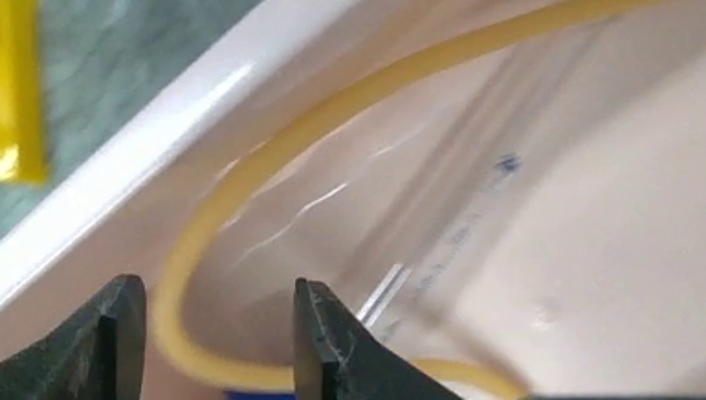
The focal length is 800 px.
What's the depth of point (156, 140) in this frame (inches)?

5.6

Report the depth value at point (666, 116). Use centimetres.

26.2

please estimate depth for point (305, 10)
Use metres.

0.133

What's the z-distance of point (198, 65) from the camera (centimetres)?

13.7

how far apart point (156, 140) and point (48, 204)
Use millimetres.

27

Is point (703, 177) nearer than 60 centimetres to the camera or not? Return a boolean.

True

